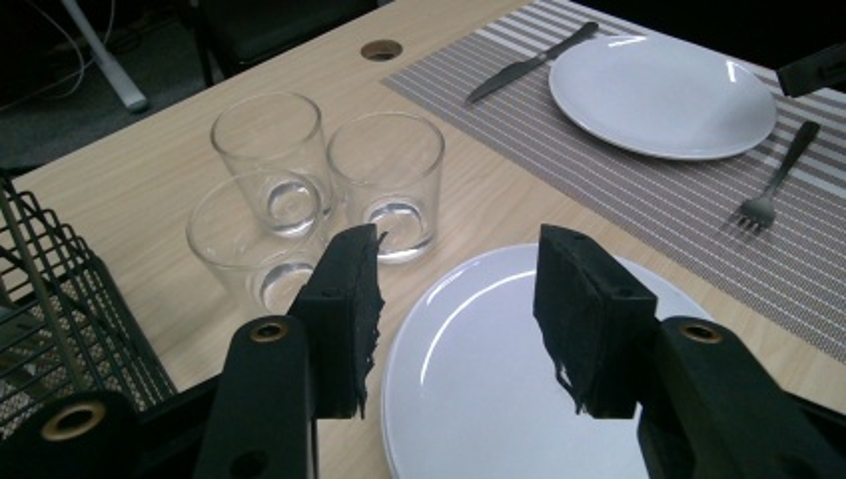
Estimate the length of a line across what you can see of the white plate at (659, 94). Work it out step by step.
Real size: about 20.1 cm
Edges: (552, 64), (770, 130)
Size in pixels = sqrt((770 - 552)^2 + (130 - 64)^2) = 228 px
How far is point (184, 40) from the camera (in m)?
1.84
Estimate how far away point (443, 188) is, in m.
0.36
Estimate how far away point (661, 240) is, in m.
0.32
